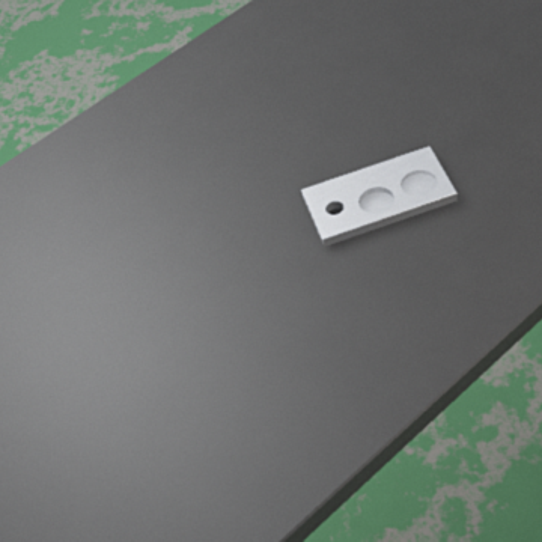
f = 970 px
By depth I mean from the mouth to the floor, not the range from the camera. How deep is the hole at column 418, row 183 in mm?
5 millimetres
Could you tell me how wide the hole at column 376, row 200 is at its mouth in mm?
37 millimetres
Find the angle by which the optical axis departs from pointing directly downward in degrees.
41°
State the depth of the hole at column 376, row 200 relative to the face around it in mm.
8 millimetres
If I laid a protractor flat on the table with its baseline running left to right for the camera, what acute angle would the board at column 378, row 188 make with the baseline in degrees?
15°
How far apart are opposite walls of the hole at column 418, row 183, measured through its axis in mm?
38 millimetres
